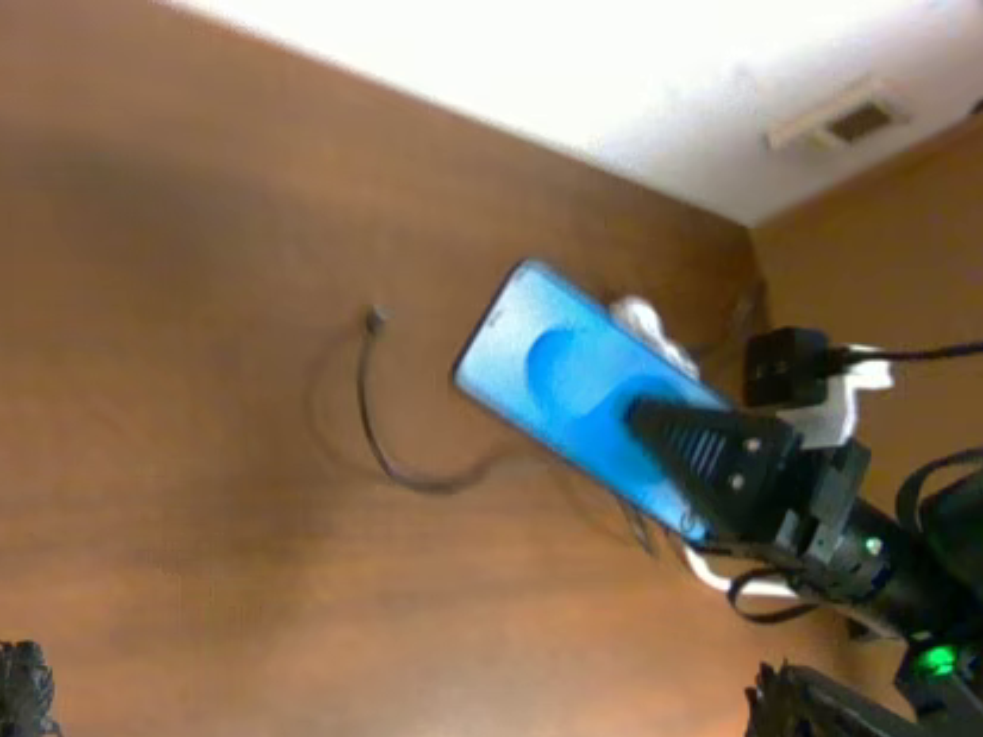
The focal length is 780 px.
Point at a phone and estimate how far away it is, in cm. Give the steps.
Pixel: (553, 367)
Edge pixels: (569, 462), (647, 345)
Apparent size = sqrt((647 - 569)^2 + (462 - 345)^2) = 141 px
Physical size ≈ 7.2 cm
Depth = focal length * physical size / apparent size = 780 * 7.2 / 141 = 39.8 cm
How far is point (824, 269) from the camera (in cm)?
106.2
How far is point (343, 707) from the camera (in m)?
0.51
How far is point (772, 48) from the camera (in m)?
0.75
